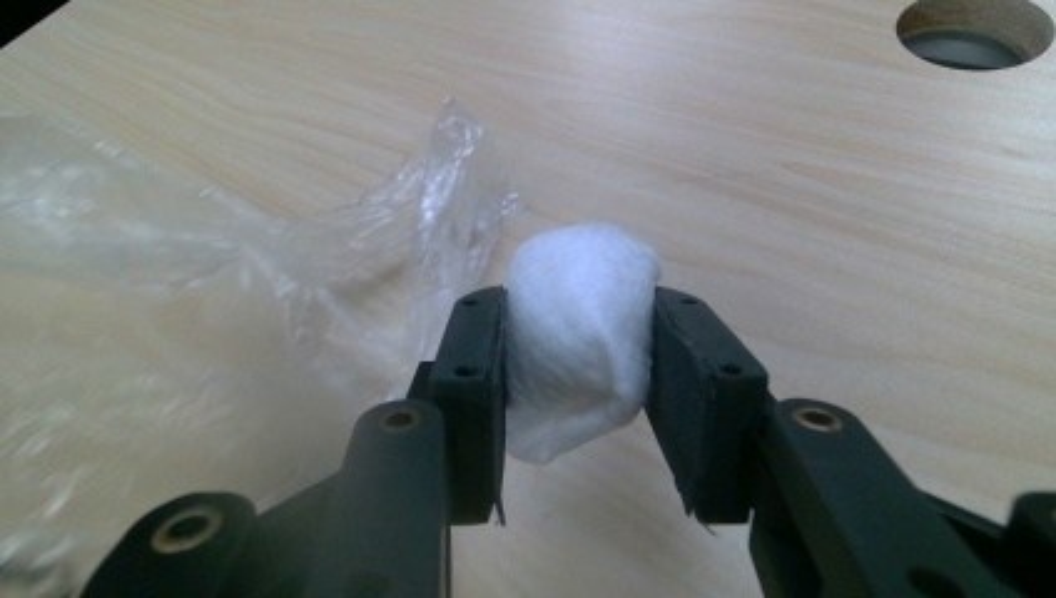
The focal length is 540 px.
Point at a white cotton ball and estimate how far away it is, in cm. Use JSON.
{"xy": [584, 267], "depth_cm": 10.1}
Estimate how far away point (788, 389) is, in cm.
15.3
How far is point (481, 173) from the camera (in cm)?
19.2
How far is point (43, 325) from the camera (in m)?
0.21
